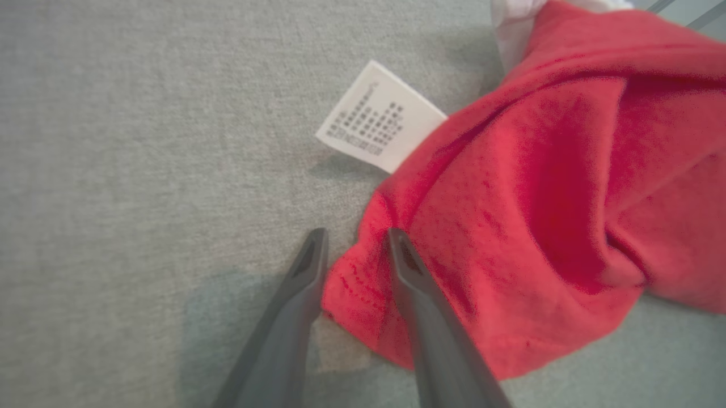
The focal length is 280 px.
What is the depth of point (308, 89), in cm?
10.7
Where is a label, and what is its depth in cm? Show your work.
Pixel: (380, 116)
Opposite edges: (355, 157), (410, 86)
Size in the image = √((410 - 355)² + (157 - 86)²) = 90 px
Physical size ≈ 2.6 cm
Depth = focal length · physical size / size in the image = 280 · 2.6 / 90 = 8.1 cm
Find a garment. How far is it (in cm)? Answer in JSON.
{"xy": [538, 215], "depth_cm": 9.6}
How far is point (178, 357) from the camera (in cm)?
6.9
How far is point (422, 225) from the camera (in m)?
0.100
